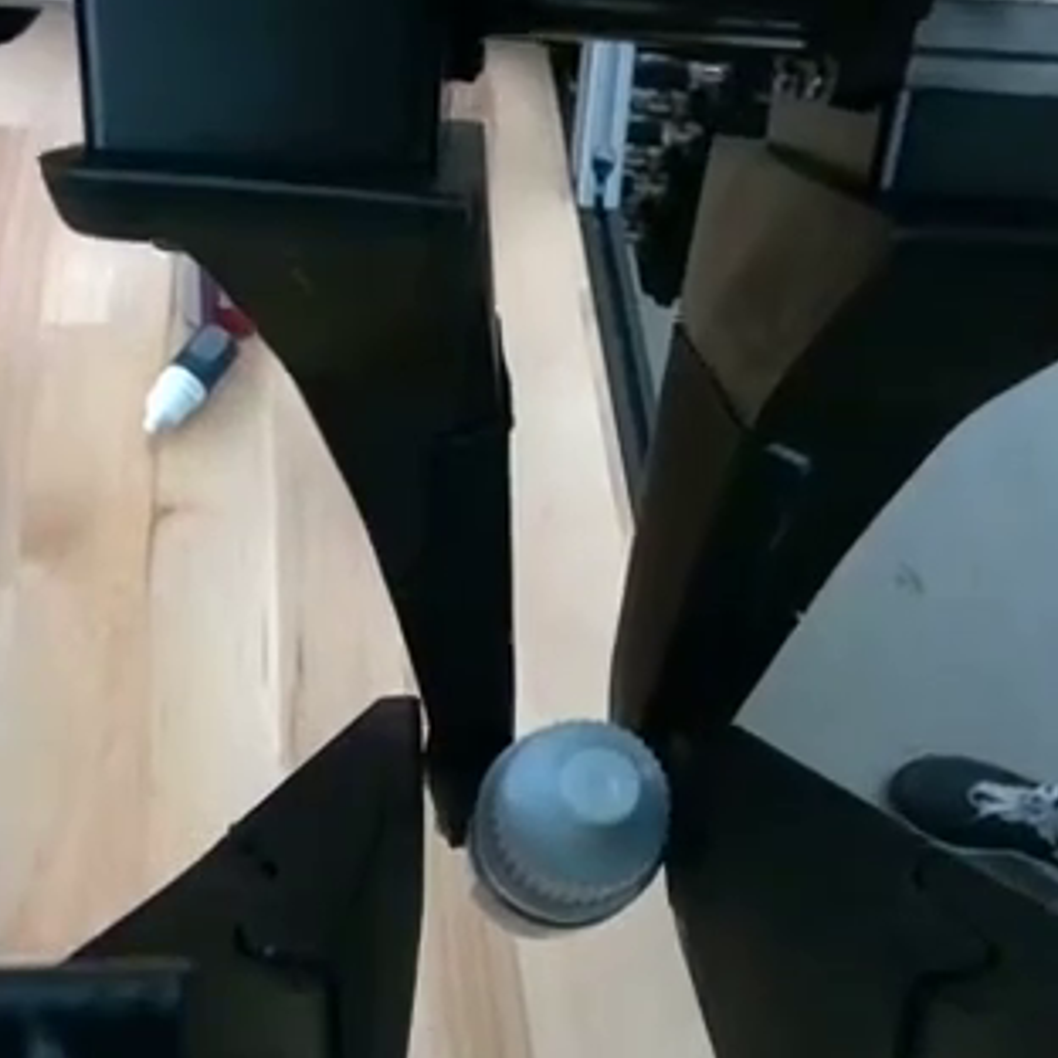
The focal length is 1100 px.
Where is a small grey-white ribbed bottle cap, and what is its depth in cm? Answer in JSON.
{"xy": [571, 798], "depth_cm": 8.8}
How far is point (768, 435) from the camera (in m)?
0.09
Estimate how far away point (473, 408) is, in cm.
8.9
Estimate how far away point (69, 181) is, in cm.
7.1
